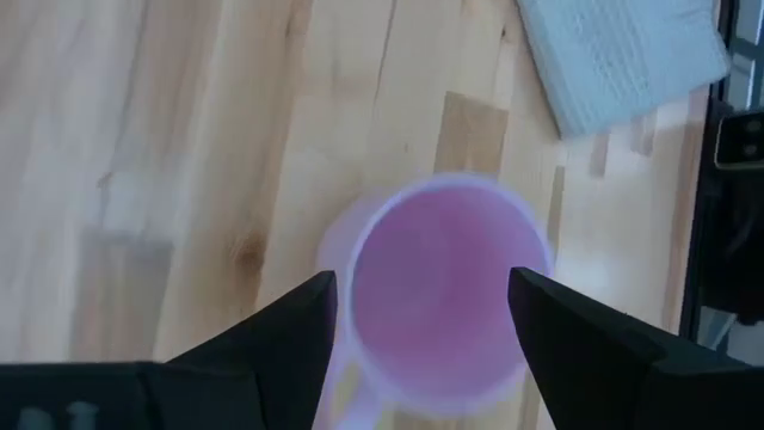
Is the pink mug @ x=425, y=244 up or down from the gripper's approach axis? Go down.
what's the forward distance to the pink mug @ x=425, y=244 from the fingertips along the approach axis Close to 0.098 metres.
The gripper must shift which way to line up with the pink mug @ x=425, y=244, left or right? It's right for the pink mug @ x=425, y=244.
